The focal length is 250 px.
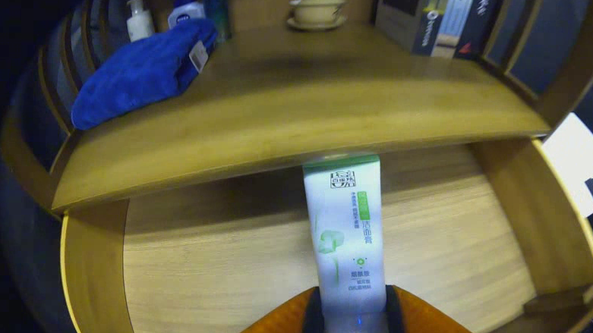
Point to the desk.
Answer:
[289,117]

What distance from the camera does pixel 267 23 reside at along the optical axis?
0.345m

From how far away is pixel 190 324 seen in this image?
18.5 cm

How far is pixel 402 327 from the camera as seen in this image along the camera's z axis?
0.243 feet

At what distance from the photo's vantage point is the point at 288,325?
0.087 m

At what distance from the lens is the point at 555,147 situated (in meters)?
0.179
